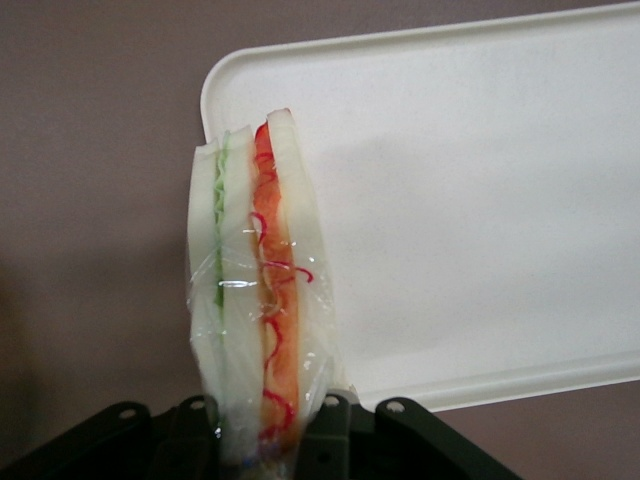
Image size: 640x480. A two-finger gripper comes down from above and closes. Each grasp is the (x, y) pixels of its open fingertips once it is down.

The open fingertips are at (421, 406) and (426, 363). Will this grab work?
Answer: No

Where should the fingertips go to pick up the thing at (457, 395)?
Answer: [[511, 405], [512, 374]]

